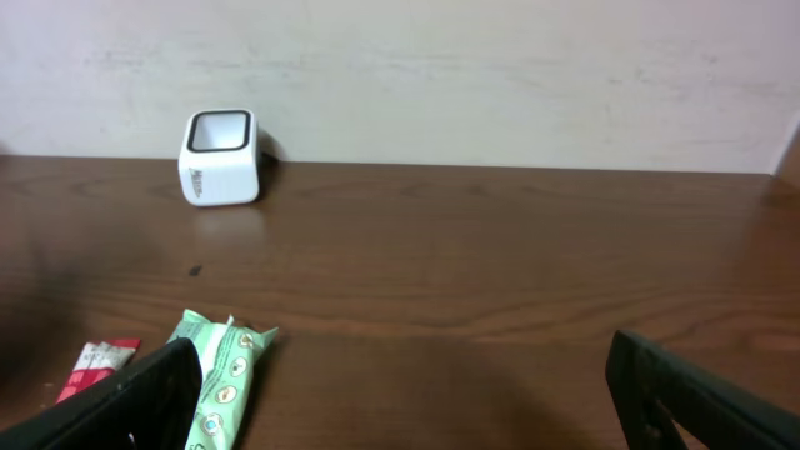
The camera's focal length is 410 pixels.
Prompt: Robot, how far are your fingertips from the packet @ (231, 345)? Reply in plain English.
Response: The distance from the fingertips to the packet @ (231, 345) is 20.5 cm.

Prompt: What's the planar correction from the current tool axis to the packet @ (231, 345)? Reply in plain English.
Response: The sideways and vertical offset from the gripper's axis to the packet @ (231, 345) is 10.8 cm to the left and 11.1 cm down.

